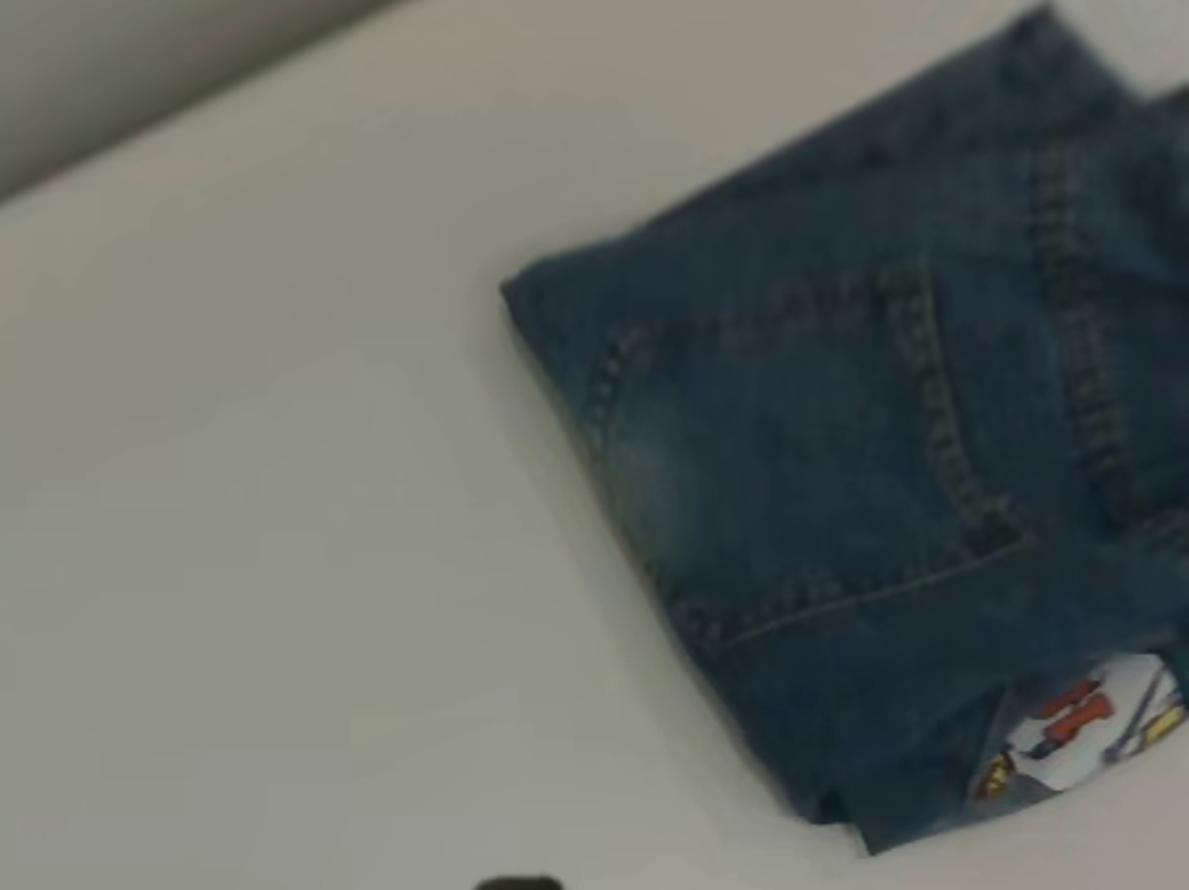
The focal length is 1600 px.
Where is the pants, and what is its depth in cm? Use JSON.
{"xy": [876, 501], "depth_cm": 53.1}
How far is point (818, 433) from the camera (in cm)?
54.6
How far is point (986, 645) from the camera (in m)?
0.497
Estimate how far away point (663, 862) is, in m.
0.530
